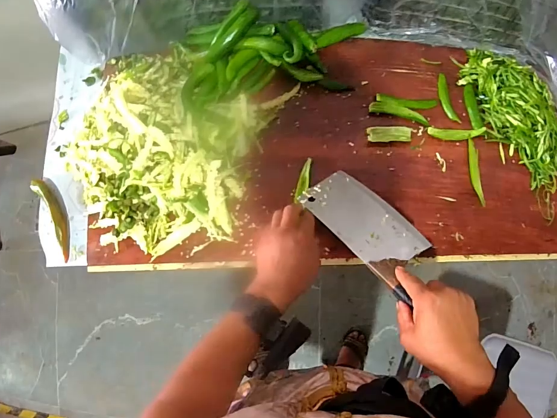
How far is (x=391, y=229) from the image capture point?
18.35 inches

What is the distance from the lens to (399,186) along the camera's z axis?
1.773 feet

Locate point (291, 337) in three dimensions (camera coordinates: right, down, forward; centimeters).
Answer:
(1.6, 14.9, 41.5)

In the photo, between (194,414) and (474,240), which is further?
(474,240)

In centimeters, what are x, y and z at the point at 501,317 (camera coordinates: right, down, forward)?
(84.6, 36.4, 115.9)

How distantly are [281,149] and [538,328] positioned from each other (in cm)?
130.3

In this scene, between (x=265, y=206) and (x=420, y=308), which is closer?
(x=420, y=308)

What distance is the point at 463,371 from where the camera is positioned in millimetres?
300

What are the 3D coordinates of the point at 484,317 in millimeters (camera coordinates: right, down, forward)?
(749, 354, 1140)

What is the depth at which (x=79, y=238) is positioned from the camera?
545 millimetres

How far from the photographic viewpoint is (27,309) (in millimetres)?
1172

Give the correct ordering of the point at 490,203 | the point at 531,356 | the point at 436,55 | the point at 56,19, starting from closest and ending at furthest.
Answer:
1. the point at 56,19
2. the point at 490,203
3. the point at 436,55
4. the point at 531,356

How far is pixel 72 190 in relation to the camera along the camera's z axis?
55.7 centimetres

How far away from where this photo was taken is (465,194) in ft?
1.773

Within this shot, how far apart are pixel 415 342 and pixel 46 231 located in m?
0.589

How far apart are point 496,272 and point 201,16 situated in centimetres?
126.3

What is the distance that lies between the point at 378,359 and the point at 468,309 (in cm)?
89.1

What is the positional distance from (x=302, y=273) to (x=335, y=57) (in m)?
0.375

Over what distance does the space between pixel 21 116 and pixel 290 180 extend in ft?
4.407

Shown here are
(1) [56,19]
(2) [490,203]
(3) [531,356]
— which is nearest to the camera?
(1) [56,19]

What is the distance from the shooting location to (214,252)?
529mm

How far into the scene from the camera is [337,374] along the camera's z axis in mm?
381
